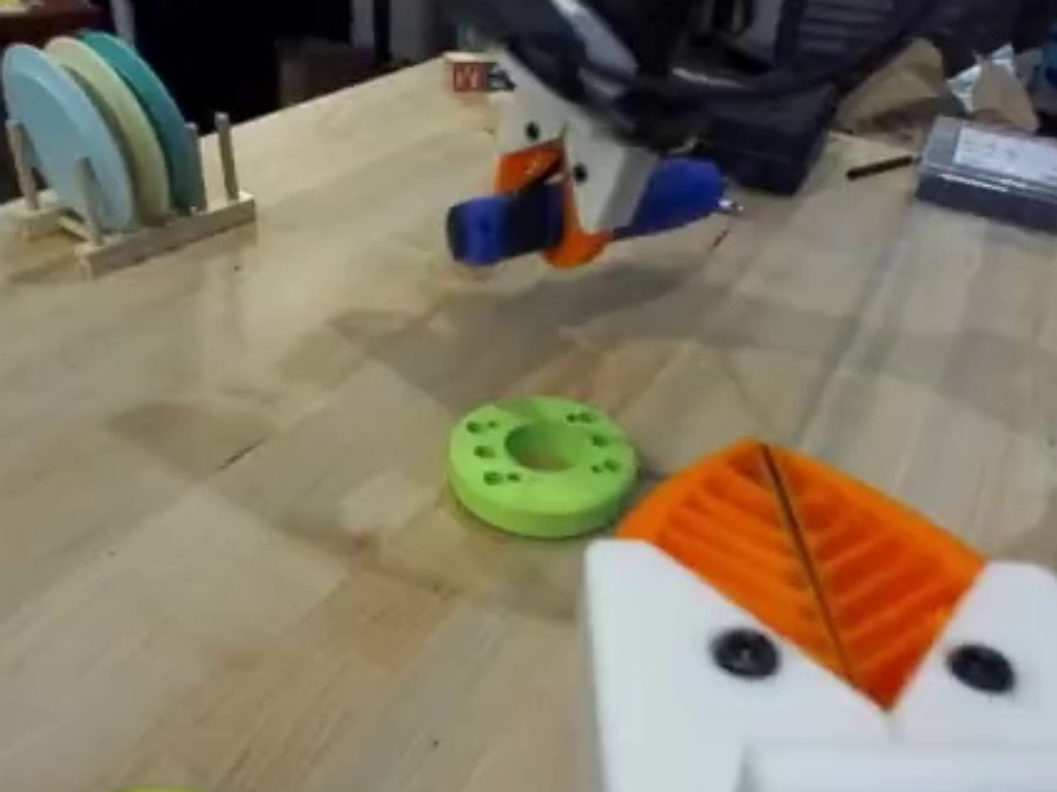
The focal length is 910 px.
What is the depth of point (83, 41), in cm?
54.5
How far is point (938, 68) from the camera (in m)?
1.43
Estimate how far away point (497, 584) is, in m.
0.38
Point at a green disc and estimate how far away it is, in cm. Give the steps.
Position in the image: (539, 452)
Edge pixels: (449, 466), (636, 466)
Span in pixels = 636 − 449 = 187 px
True span ≈ 8.7 cm
Depth = focal length × true span ÷ span in pixels = 910 × 8.7 ÷ 187 = 42.3 cm
